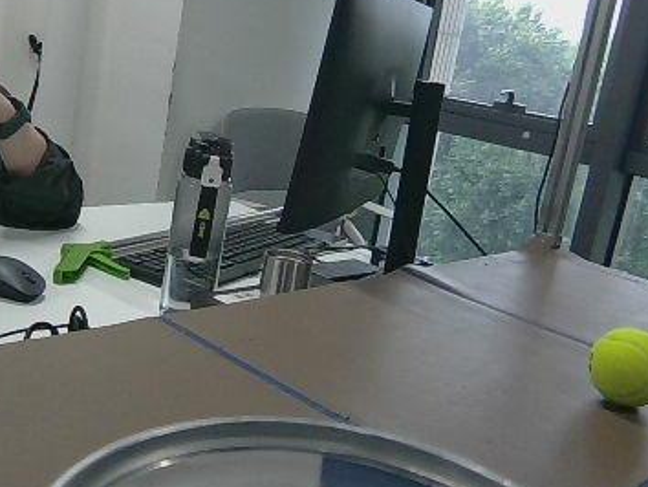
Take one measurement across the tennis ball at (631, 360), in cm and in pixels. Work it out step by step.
Real size ≈ 6.7 cm
Edges: (631, 328), (631, 407)
Size in pixels = 407 - 328 = 79 px
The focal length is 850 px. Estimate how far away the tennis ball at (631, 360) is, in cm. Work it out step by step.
Depth = focal length · real size / size in pixels = 850 · 6.7 / 79 = 72.1 cm
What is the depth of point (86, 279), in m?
1.17
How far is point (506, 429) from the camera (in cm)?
66.5
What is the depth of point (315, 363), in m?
0.74
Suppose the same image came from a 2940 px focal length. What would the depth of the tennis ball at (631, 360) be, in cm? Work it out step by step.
Depth = focal length · real size / size in pixels = 2940 · 6.7 / 79 = 249.3 cm
